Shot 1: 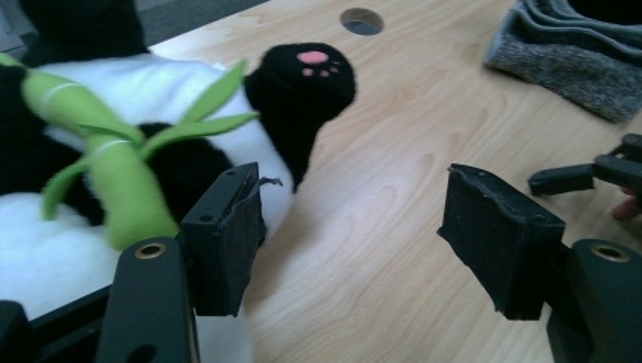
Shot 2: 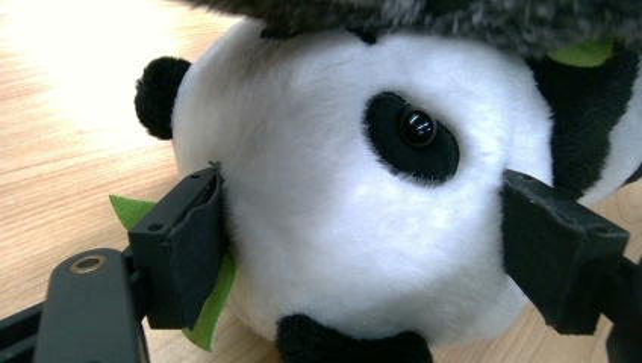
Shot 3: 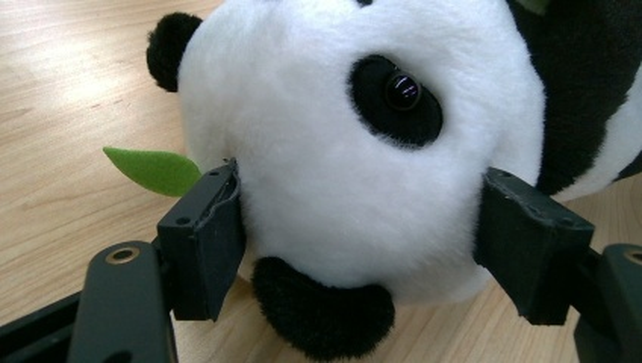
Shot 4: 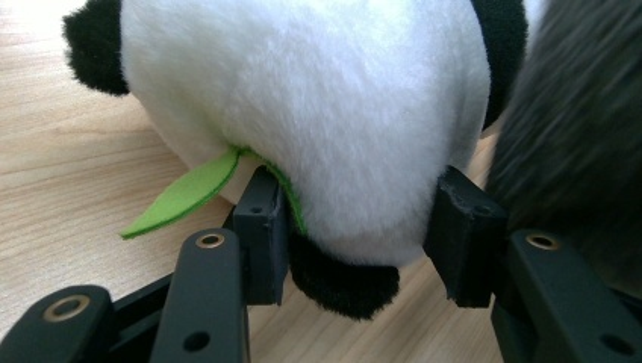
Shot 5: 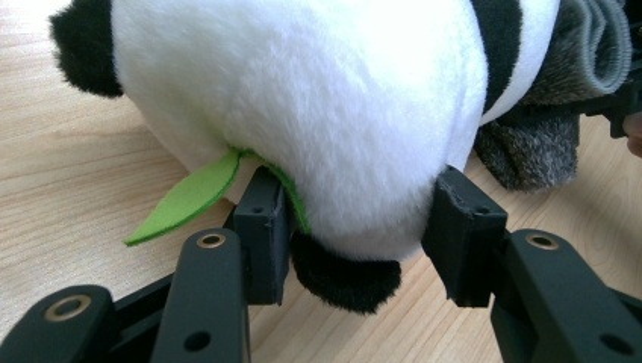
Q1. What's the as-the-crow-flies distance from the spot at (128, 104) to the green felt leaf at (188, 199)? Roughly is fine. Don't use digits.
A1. ten centimetres

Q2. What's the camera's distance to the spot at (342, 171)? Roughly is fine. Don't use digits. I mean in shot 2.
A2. eight centimetres

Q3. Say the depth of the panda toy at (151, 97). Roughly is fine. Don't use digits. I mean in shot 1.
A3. sixteen centimetres

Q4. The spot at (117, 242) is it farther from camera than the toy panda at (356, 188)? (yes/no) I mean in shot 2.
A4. yes

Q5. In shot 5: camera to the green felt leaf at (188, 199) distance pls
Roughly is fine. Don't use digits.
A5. eight centimetres

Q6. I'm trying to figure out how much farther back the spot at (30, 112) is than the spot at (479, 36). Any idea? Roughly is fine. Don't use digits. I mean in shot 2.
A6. eight centimetres

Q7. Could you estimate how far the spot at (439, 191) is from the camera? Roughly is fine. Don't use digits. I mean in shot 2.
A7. eight centimetres

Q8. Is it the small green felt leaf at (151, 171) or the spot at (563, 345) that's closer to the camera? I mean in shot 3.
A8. the small green felt leaf at (151, 171)

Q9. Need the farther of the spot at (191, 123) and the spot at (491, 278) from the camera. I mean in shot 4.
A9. the spot at (191, 123)

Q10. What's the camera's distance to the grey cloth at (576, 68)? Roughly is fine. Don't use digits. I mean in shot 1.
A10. thirty-one centimetres

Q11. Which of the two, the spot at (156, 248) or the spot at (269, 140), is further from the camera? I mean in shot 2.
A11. the spot at (269, 140)

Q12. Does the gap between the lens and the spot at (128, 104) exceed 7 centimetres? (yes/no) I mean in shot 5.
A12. yes

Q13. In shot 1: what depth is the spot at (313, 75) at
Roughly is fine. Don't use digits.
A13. fifteen centimetres

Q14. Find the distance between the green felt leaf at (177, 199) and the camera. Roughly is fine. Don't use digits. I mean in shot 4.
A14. eight centimetres

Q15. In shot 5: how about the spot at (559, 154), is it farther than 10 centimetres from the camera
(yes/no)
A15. yes

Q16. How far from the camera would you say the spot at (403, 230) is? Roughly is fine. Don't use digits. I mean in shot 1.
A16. twenty-four centimetres

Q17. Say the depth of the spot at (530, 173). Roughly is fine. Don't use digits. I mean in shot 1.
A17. twenty-seven centimetres

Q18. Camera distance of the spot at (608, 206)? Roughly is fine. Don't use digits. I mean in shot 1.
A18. twenty-seven centimetres

